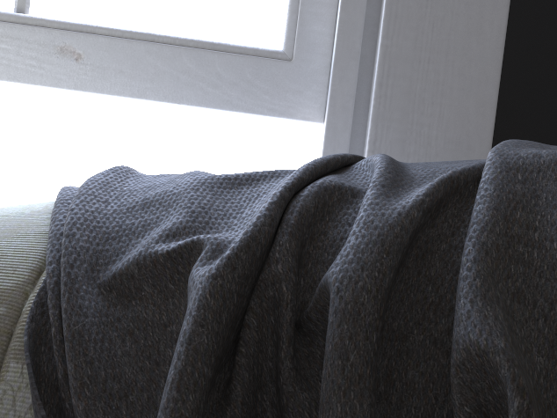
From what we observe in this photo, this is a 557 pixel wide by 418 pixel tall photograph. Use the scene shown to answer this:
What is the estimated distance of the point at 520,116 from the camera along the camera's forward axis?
1.24m

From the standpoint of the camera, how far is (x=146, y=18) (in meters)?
1.22

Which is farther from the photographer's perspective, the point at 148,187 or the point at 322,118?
the point at 322,118

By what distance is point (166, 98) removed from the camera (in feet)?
3.90

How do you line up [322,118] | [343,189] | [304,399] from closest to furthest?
[304,399] < [343,189] < [322,118]

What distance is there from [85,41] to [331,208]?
734 mm

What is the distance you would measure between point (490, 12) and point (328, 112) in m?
0.27

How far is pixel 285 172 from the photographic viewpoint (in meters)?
0.69

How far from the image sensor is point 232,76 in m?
1.19

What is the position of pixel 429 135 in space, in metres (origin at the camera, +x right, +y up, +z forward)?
(0.21, 0.11, 1.10)

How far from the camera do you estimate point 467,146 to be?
1.10m

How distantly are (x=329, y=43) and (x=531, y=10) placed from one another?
339 mm

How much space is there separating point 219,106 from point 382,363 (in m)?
0.77

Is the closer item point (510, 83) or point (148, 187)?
point (148, 187)

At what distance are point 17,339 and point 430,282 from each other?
29 cm

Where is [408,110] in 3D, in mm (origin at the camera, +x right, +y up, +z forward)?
(184, 139, 1101)

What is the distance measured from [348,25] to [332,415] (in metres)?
0.80

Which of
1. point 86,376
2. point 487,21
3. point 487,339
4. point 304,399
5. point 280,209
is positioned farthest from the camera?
point 487,21

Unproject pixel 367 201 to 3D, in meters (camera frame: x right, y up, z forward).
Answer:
(0.06, 0.01, 0.53)

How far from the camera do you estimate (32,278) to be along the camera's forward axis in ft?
1.98

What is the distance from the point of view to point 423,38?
3.62 ft

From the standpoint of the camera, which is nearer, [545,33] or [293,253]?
[293,253]

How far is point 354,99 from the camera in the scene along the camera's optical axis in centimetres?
113
